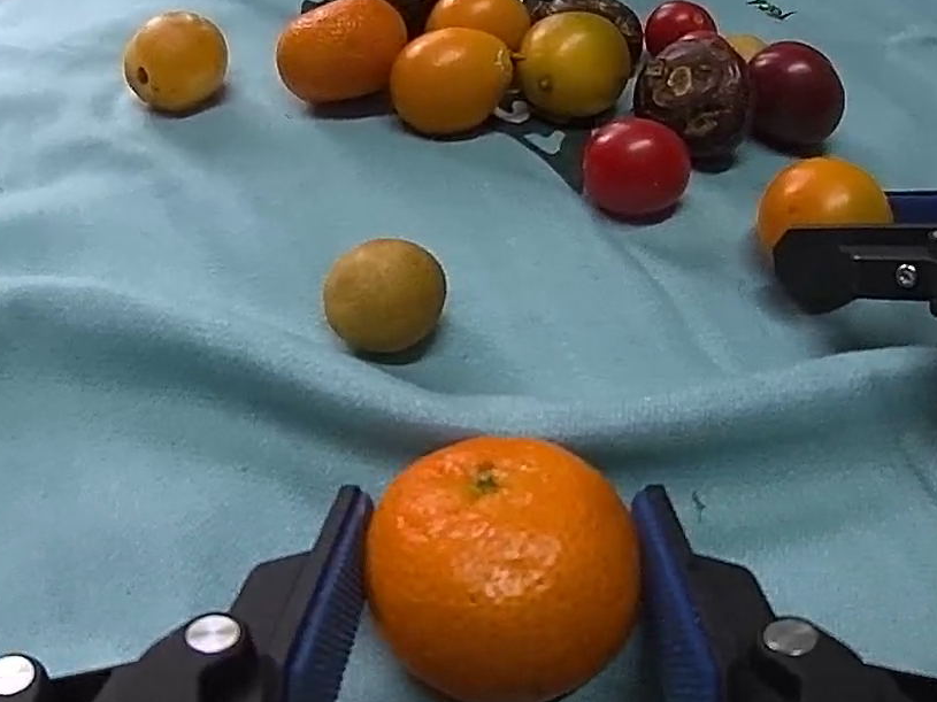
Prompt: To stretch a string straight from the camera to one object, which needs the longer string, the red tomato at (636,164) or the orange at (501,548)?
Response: The red tomato.

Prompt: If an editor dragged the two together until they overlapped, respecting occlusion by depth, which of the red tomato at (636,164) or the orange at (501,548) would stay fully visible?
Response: The orange.

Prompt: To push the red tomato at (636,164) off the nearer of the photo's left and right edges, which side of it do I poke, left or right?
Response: Left.

